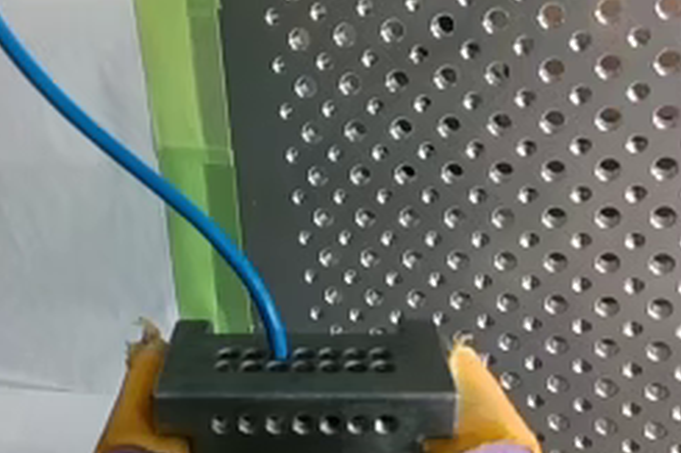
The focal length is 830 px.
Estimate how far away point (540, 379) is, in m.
0.38
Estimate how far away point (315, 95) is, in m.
0.36
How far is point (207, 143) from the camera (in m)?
0.39
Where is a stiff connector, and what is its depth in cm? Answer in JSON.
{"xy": [309, 376], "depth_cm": 11.7}
